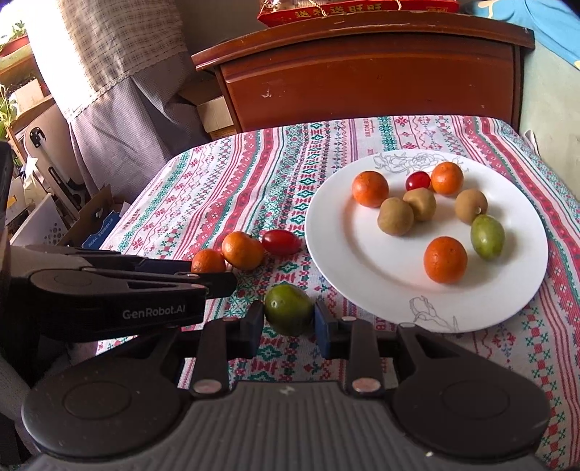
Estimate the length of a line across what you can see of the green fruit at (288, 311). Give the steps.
Physical size: about 3.0 cm
Endpoints: (288, 283), (288, 336)
Apparent size = 336 - 283 = 53 px
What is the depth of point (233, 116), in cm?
40.2
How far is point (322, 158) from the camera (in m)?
0.298
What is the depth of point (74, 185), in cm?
61.9
